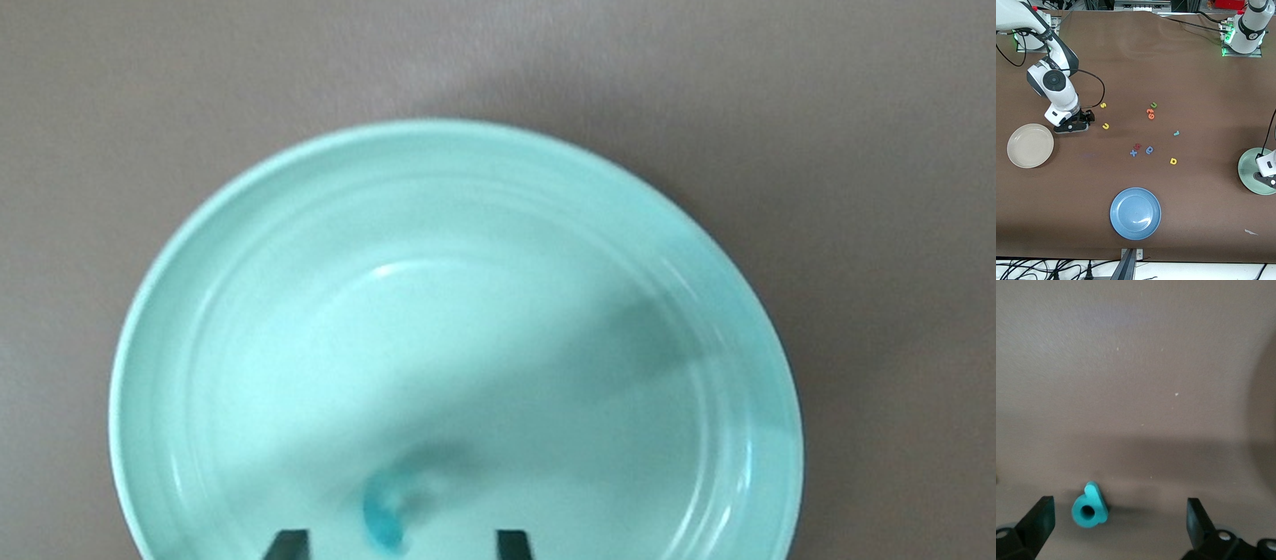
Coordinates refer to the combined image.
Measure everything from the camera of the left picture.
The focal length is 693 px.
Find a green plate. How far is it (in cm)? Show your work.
Location: (225, 332)
Opposite edges: (126, 517), (765, 316)
Size in the image = sqrt((765 - 126)^2 + (517 - 316)^2) = 670 px
Real size ≈ 19.5 cm
Depth = focal length * real size / size in the image = 693 * 19.5 / 670 = 20.2 cm
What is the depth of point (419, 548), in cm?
22.3
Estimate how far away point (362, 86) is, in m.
0.197
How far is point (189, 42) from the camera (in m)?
0.200
